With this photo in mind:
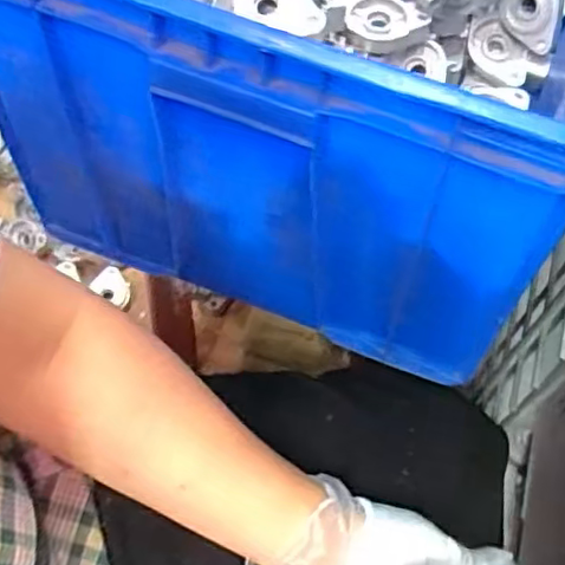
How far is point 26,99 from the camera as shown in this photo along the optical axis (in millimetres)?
485

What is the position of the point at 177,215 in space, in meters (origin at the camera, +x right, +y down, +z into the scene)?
(-0.076, -0.051, 0.527)

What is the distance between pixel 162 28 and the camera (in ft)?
1.243

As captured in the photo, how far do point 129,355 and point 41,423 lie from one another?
0.179 ft

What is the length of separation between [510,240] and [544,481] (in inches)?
24.52

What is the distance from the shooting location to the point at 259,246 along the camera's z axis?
521 mm

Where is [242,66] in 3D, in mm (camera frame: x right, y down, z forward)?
(-20, -119, 376)

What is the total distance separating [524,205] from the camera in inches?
14.30

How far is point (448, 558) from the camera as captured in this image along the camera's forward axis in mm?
447

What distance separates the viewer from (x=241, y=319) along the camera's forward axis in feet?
3.641

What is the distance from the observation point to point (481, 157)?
0.349 metres

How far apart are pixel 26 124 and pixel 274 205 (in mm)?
190

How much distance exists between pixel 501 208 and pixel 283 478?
212 millimetres

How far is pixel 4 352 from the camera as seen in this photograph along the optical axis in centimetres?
35.9

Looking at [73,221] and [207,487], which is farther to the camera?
[73,221]

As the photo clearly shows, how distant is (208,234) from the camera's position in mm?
534

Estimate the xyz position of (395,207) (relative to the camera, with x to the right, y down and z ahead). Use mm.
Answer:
(72, -47, 415)

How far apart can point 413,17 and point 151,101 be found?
0.369m

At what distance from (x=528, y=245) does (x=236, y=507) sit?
234 mm

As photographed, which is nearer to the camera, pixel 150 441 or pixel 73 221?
pixel 150 441
